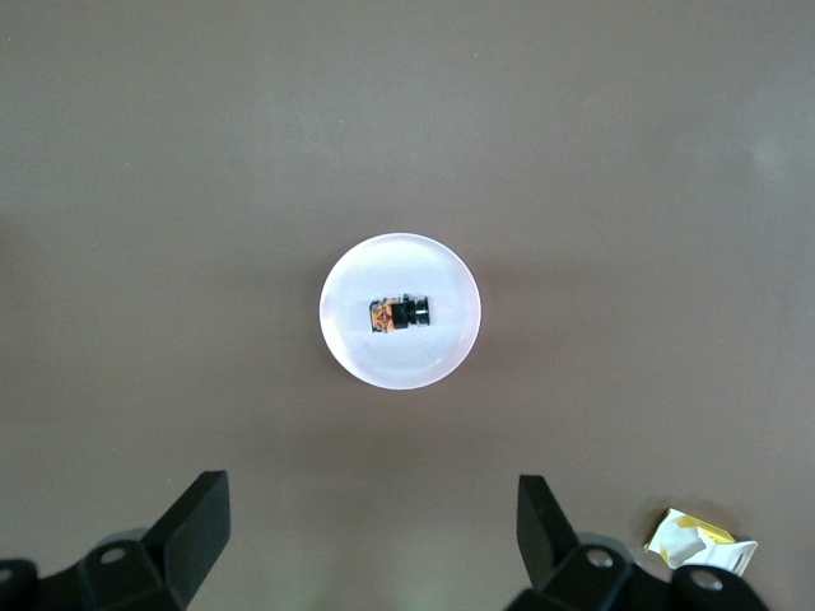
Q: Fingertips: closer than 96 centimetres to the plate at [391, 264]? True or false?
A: true
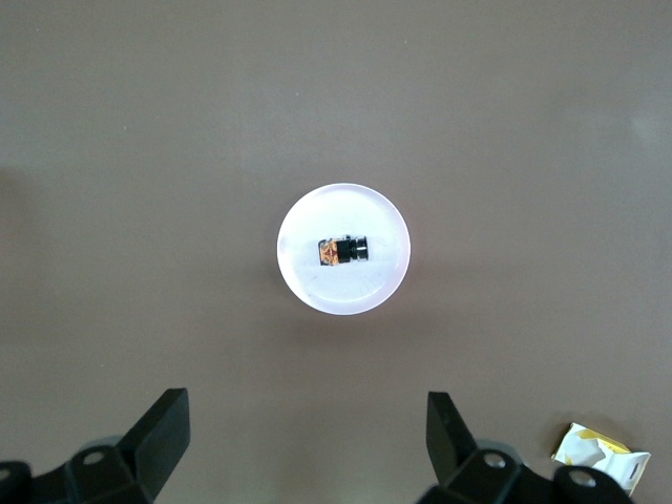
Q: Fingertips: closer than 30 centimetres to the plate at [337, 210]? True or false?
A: false
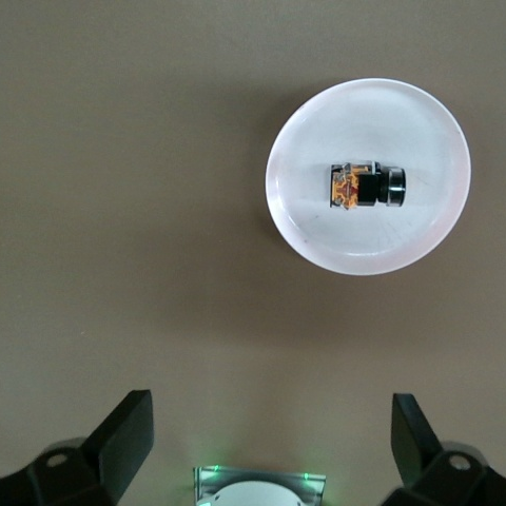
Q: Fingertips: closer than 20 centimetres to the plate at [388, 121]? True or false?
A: false
